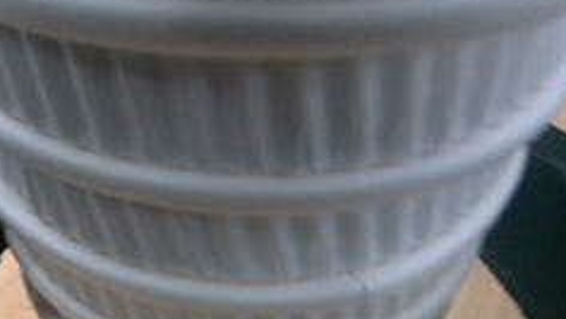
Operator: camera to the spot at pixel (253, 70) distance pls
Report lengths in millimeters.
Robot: 36 millimeters.
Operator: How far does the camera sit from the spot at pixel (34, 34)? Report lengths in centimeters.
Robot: 3.5 centimeters.
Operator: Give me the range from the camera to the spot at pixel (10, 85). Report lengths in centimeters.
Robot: 3.9 centimeters.
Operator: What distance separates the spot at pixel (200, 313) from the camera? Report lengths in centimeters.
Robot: 4.9 centimeters.
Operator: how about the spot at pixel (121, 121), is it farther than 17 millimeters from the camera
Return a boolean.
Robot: True
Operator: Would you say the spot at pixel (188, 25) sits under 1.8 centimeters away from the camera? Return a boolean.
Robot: False
